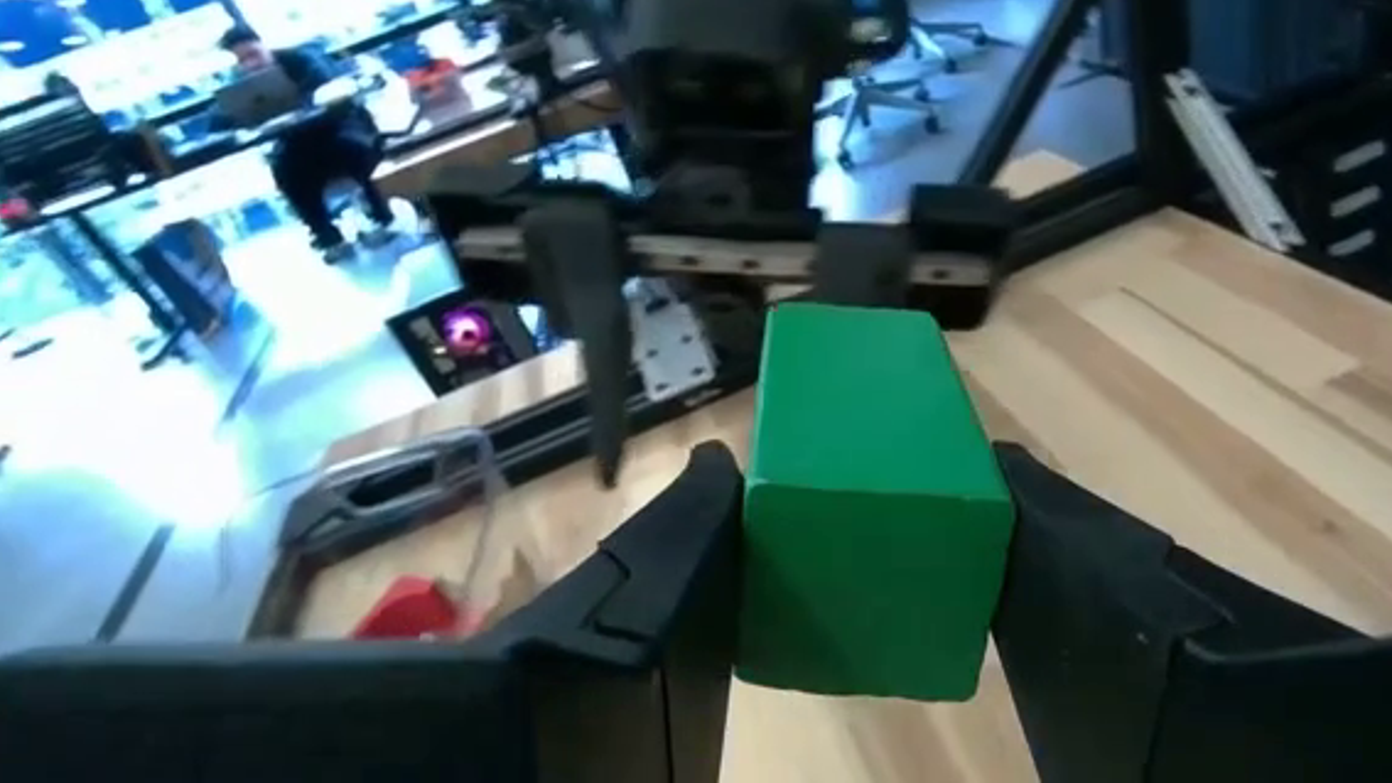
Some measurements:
What's the green block's width?
Answer:
2.9 centimeters
Guess how far the green block is from the lens.
Answer:
8.6 centimeters
